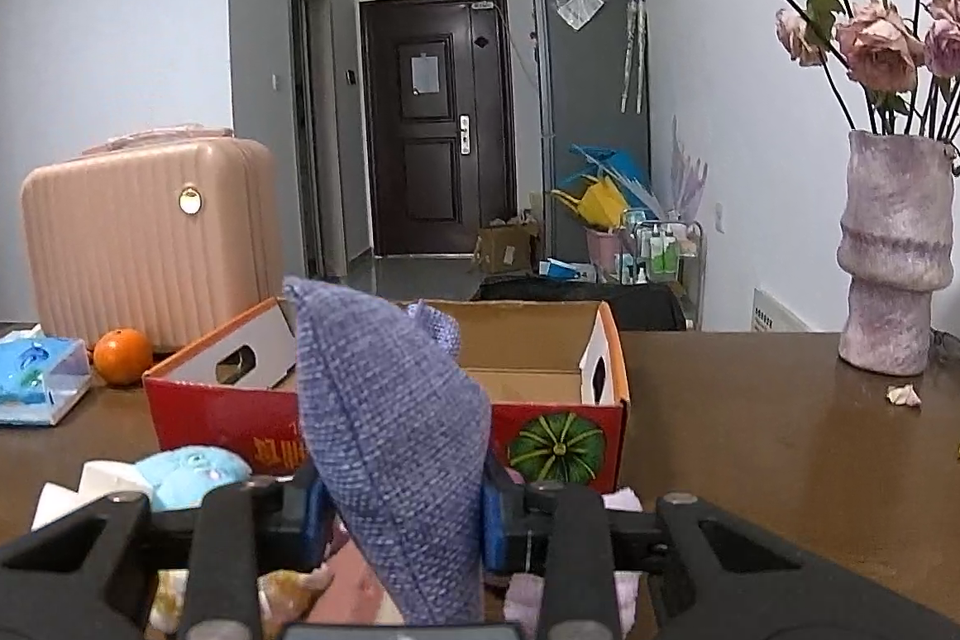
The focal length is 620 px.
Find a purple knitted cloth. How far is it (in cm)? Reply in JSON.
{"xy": [394, 422], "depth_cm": 10.2}
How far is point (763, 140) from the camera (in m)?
1.34
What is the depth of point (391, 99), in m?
4.76
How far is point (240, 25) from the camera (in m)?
2.78
